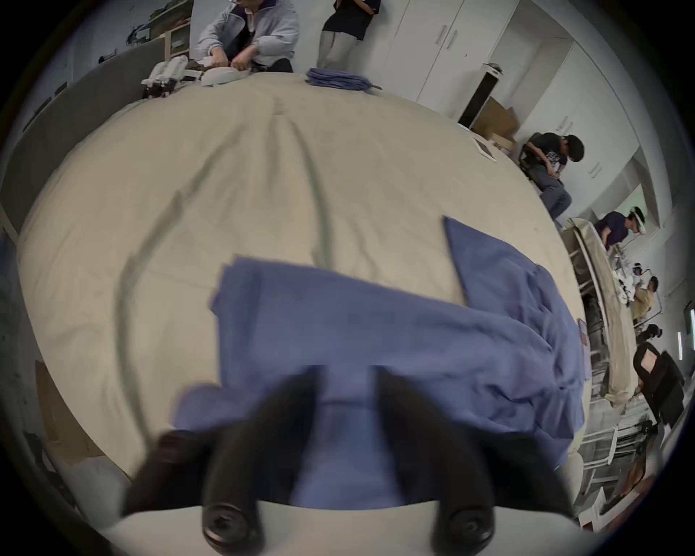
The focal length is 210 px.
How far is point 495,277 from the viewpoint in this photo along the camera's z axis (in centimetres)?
23.3

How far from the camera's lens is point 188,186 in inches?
7.15

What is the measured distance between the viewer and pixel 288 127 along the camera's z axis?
0.279m

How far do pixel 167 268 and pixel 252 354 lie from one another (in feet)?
0.380

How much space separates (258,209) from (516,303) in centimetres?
33.5

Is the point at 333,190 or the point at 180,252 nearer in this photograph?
the point at 180,252

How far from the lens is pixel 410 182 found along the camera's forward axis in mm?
280

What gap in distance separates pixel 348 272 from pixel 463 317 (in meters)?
0.114

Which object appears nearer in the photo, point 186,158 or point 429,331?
point 429,331

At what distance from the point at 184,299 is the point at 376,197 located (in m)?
0.233

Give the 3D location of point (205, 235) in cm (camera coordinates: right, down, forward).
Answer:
(-13.5, -4.1, 16.2)

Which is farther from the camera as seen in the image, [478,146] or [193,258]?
[478,146]

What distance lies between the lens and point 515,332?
0.167m

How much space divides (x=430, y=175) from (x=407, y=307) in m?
0.269

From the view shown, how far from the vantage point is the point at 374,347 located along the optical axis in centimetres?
14.7

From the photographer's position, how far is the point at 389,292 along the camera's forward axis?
0.561 ft

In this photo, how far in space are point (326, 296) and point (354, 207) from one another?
0.117 m

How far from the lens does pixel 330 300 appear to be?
16.1cm

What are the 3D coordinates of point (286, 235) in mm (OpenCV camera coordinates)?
(-57, -40, 184)

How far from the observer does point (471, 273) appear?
0.741ft

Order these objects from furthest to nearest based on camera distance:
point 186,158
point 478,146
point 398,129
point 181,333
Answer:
point 478,146, point 398,129, point 186,158, point 181,333

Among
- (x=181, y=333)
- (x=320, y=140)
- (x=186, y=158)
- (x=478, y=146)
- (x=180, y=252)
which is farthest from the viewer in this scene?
(x=478, y=146)

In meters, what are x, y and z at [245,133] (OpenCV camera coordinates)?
(-0.164, -0.233, 0.249)
